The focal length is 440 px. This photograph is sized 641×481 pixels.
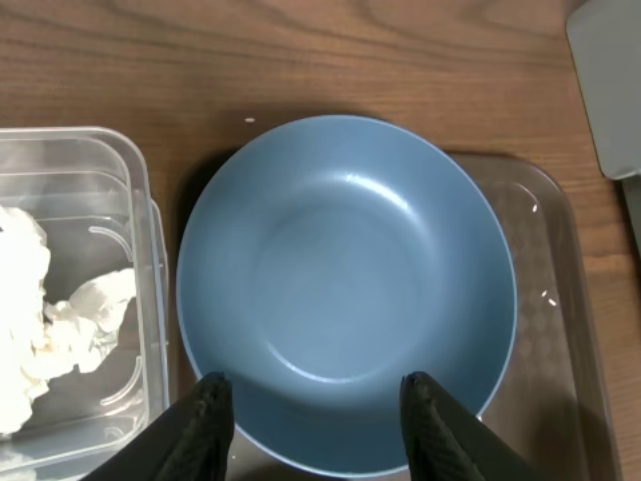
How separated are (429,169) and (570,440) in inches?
8.74

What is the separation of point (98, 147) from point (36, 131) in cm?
2.2

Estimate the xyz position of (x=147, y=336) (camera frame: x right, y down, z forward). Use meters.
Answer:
(-0.100, 0.055, 0.248)

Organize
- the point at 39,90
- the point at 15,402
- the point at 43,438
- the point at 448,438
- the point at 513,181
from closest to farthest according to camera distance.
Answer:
the point at 448,438 → the point at 15,402 → the point at 43,438 → the point at 39,90 → the point at 513,181

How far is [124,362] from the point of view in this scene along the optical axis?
244 millimetres

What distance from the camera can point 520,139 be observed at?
365 mm

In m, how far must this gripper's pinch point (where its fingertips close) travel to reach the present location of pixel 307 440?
0.16

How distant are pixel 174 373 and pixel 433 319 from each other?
17.0 cm

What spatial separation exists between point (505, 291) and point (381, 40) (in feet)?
0.72

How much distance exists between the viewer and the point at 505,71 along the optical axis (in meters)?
0.38

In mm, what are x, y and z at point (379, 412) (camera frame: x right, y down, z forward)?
(36, 105, 265)

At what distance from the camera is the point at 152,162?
27.8 centimetres

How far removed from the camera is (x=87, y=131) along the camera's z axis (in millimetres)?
167

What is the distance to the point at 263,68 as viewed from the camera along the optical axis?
1.030 ft

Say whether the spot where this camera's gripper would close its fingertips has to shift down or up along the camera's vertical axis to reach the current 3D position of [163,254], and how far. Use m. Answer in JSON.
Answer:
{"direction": "up", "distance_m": 0.025}

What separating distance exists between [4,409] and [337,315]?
18.3cm

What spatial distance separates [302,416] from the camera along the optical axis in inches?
9.96

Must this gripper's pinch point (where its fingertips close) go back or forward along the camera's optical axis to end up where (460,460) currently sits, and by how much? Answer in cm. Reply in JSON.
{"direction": "back", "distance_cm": 3.7}

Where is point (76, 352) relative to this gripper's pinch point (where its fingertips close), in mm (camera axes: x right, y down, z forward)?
(-115, 20, 111)

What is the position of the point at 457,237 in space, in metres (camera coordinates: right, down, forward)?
(0.091, -0.002, 0.291)

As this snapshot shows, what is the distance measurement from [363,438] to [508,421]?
12.1 centimetres

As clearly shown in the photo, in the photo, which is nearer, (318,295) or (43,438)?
(43,438)

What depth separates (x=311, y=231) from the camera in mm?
293

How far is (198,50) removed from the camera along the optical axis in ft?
0.99

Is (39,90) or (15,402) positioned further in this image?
(39,90)

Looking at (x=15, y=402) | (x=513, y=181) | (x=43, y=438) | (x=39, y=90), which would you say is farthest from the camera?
(x=513, y=181)

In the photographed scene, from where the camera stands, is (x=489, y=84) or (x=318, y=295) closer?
(x=318, y=295)
